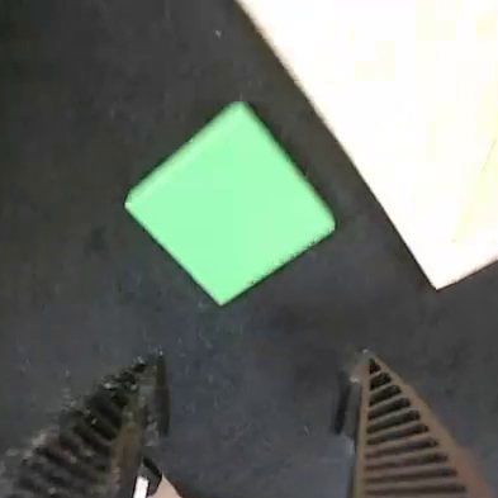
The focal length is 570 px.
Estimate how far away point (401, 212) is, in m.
0.137
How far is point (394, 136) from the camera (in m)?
0.129
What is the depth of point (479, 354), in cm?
16.4
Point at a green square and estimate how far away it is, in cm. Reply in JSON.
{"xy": [229, 202], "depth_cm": 13.3}
